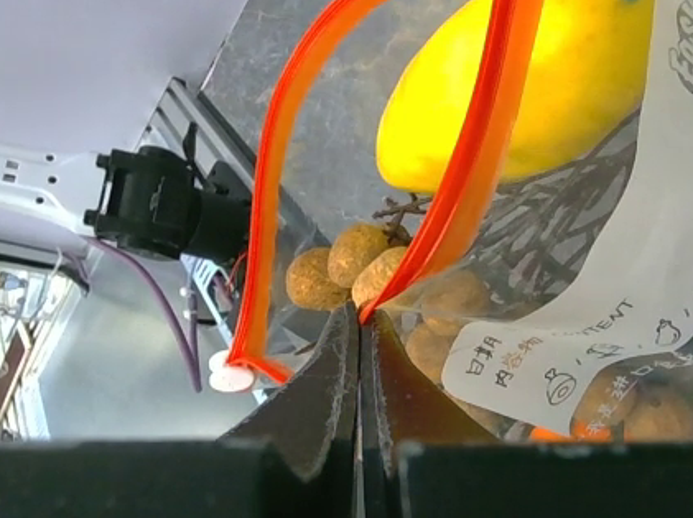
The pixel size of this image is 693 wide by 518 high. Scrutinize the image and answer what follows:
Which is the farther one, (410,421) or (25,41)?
(25,41)

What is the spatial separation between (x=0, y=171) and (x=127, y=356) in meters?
0.317

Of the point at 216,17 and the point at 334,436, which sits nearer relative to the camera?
the point at 334,436

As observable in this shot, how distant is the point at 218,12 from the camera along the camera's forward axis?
31.90 inches

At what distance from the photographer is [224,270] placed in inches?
25.32

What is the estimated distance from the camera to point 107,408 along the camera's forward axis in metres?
0.768

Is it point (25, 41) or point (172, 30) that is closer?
point (25, 41)

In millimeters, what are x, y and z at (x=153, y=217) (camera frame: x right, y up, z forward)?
(-156, 34, 526)

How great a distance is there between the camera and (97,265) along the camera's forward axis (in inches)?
34.65

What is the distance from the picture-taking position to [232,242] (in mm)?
600

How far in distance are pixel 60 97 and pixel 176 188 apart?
34.7 cm

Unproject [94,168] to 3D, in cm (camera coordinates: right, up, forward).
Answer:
(-20.1, 7.3, 51.8)

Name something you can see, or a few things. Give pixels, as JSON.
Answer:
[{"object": "white label", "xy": [637, 282]}, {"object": "red-orange zipper", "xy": [489, 84]}, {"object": "fruit", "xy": [539, 68]}]

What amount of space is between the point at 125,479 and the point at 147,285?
760 mm

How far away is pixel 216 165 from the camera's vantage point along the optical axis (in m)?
0.692

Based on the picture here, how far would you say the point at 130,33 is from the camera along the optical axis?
2.551 ft

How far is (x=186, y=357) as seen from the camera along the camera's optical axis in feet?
2.115

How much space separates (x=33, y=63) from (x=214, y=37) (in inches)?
8.46
